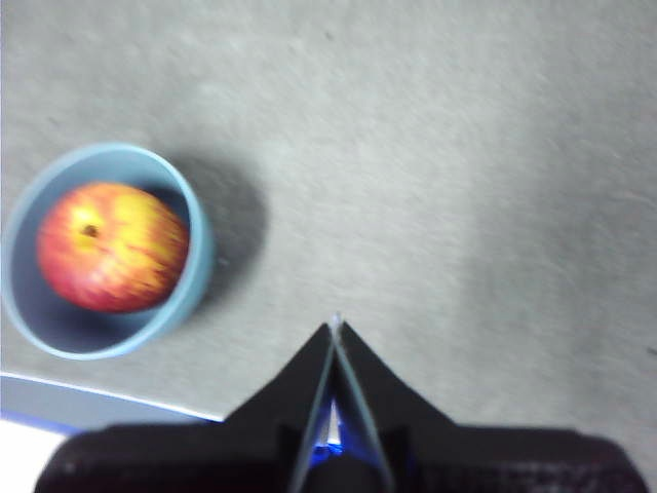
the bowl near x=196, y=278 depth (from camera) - 25.7 centimetres.
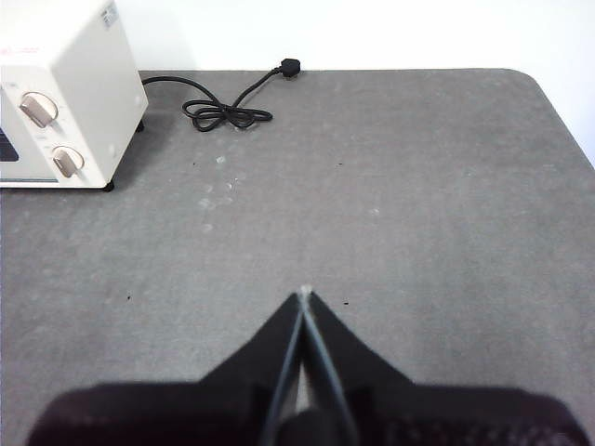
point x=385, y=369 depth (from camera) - 8.4 centimetres.
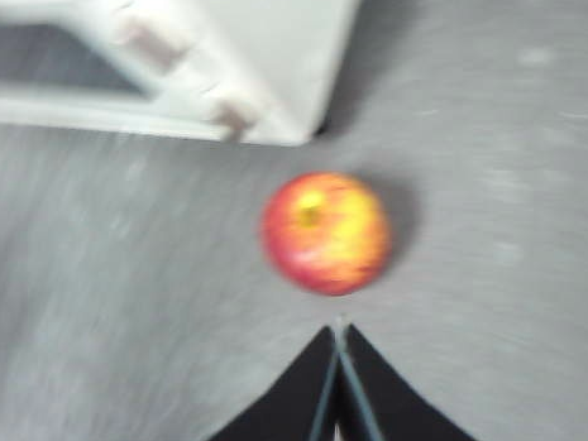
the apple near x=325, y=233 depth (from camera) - 32.6 centimetres.
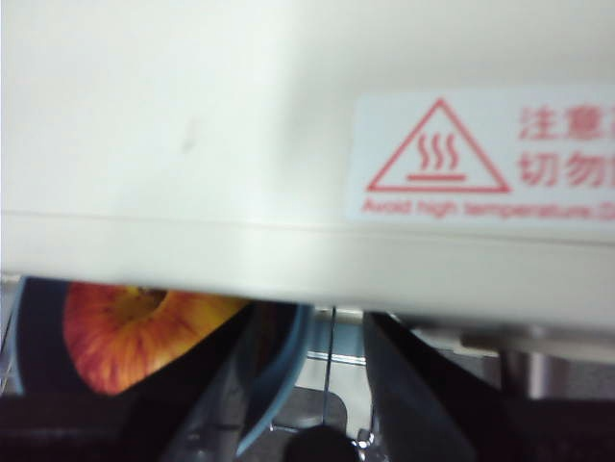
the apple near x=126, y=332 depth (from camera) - 14.7 centimetres.
